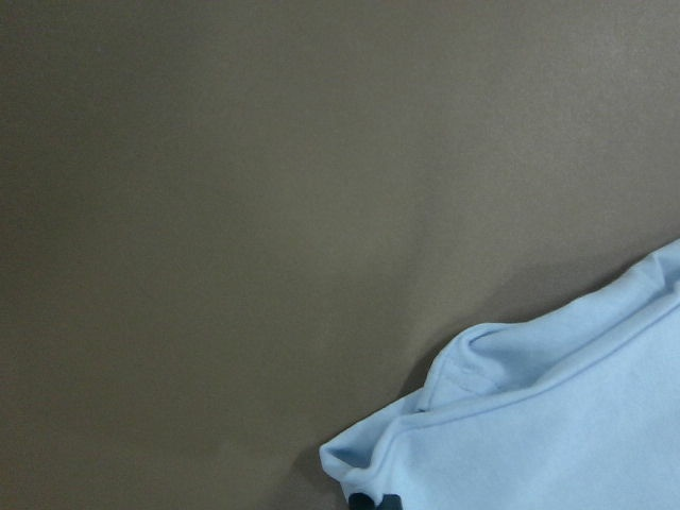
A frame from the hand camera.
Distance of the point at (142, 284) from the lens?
Around 6.4 in.
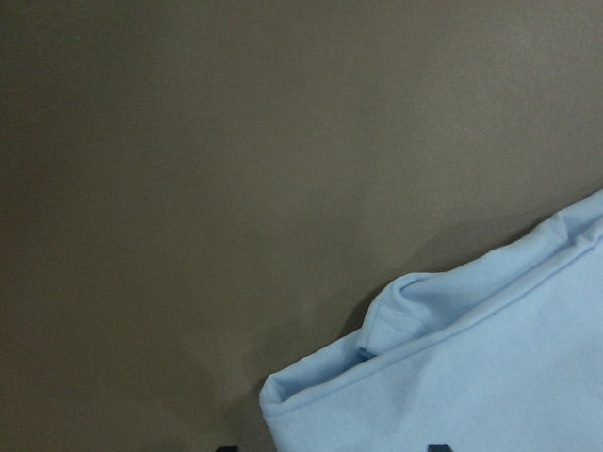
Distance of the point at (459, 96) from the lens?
Around 7.6 in.
